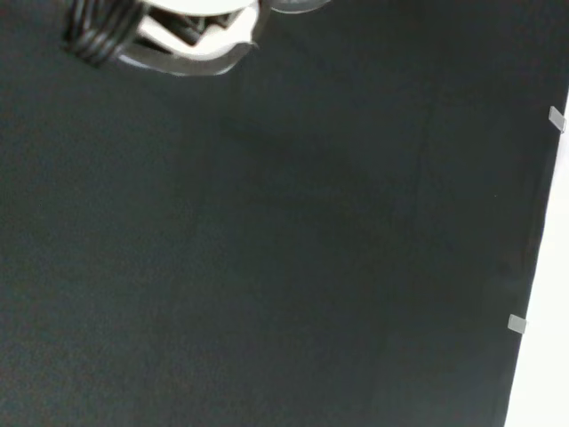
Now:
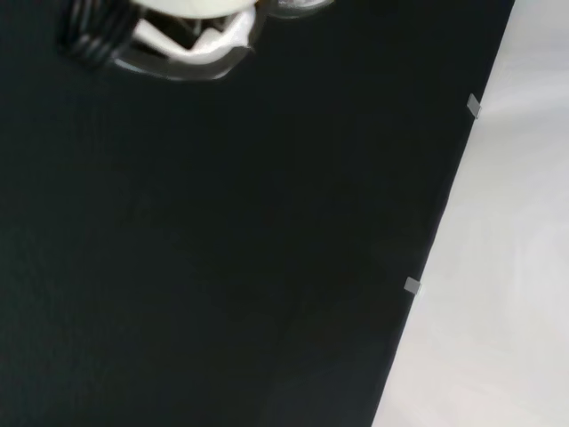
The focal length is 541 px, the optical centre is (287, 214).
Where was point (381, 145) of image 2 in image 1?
[456, 169]
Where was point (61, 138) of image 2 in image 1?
[106, 185]
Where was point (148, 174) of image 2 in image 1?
[201, 217]
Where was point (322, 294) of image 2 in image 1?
[411, 338]
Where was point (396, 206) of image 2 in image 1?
[483, 235]
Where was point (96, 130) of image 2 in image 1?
[142, 175]
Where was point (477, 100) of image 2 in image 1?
[561, 113]
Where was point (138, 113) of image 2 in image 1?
[184, 154]
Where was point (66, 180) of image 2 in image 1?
[115, 228]
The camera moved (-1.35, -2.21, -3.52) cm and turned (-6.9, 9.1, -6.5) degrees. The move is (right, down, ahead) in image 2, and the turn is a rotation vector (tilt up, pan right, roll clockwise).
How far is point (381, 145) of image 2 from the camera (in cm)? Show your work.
Same point in image 1: (456, 169)
Lens distortion: small
Corrected for the turn = (456, 169) rotated by (6.9, -9.1, 6.5) degrees = (375, 120)
Shift in y = 120 − 145 = -25 px
Pixels from centre = 120 − 214 = -94 px
Depth = (focal length × move down − pixels from centre × move ahead) ÷ shift = (541 × (-2.21) − (-94) × (-3.52)) ÷ (-25) = (-1195.61 − 330.88) ÷ (-25) = -1526.49 ÷ (-25) = 61.1 cm
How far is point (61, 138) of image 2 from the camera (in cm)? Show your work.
Same point in image 1: (106, 185)
Lens distortion: small
Corrected for the turn = (106, 185) rotated by (6.9, -9.1, 6.5) degrees = (9, 87)
Shift in x = 9 − 61 = -52 px
Pixels from centre = 9 − 287 = -278 px
Depth = (focal length × move right − pixels from centre × move ahead) ÷ shift = (541 × (-1.35) − (-278) × (-3.52)) ÷ (-52) = (-730.35 − 978.56) ÷ (-52) = -1708.91 ÷ (-52) = 32.9 cm
